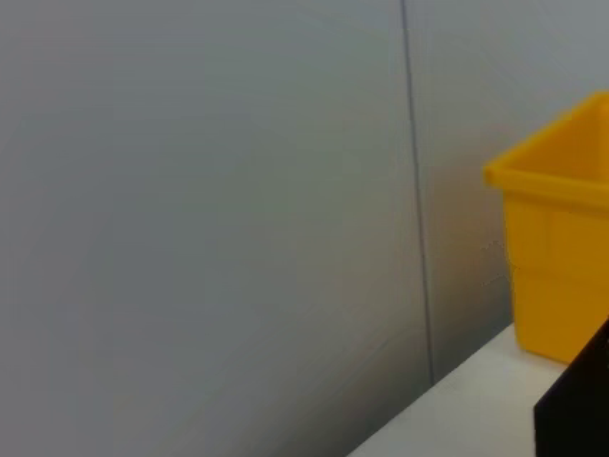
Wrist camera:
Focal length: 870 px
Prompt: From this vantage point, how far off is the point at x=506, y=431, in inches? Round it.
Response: 18 in

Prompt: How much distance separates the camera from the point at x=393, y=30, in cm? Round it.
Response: 46 cm

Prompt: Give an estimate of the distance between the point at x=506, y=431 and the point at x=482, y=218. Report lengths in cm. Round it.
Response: 16 cm

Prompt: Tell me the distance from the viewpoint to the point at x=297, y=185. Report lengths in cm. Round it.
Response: 42 cm

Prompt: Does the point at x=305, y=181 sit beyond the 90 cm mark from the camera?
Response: no

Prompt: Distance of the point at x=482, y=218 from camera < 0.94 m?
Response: yes

